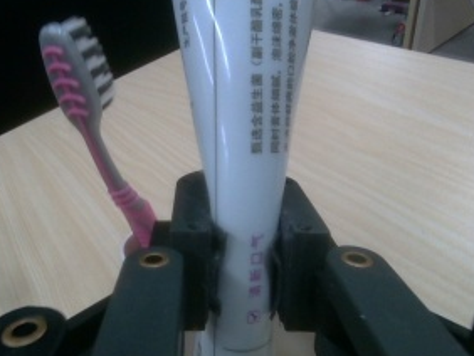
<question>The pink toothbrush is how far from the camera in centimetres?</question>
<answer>The depth is 10.4 centimeters.</answer>
